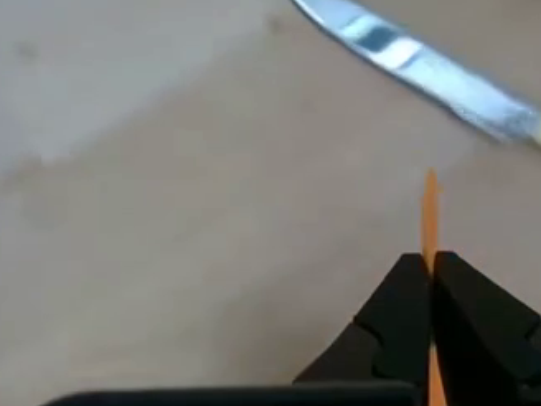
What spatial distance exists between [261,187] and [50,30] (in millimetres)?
90

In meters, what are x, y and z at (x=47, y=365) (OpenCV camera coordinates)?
(-0.073, 0.054, 0.198)

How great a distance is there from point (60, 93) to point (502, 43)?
0.159m

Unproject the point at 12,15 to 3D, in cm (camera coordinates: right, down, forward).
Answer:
(-8.7, -6.5, 20.0)

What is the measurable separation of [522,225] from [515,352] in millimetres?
138

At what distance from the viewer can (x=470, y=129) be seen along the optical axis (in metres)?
0.186

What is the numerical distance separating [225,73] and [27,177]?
7.5 centimetres

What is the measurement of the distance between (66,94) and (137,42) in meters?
0.030

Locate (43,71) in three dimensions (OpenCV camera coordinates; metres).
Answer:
(-0.076, -0.045, 0.199)

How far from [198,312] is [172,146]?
5.8 cm

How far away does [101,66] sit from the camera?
7.77 inches

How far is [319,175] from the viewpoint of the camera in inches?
7.51

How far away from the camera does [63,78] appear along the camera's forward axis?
0.651 feet

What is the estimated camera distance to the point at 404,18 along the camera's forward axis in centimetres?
18.9

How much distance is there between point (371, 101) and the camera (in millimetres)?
189

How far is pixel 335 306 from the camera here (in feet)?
0.623

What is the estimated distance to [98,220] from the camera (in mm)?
197

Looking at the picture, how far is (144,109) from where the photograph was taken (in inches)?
7.72
